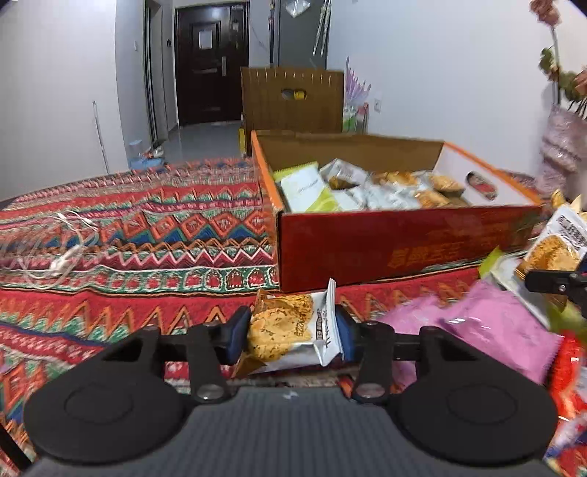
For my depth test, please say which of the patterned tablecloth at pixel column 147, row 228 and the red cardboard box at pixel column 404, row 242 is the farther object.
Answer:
patterned tablecloth
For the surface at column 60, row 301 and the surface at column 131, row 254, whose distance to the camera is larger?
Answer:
surface at column 131, row 254
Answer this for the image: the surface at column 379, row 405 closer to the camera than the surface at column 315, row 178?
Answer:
yes
